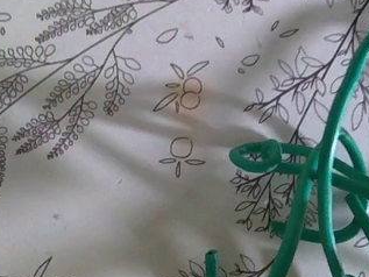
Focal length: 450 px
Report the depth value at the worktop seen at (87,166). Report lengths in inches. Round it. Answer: 5 inches
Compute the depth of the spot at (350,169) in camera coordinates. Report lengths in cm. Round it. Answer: 12 centimeters
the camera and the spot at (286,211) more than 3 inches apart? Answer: Yes
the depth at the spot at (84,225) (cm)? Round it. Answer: 11 centimeters
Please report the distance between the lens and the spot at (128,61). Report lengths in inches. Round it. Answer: 5 inches
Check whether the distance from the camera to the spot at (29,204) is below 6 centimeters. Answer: No
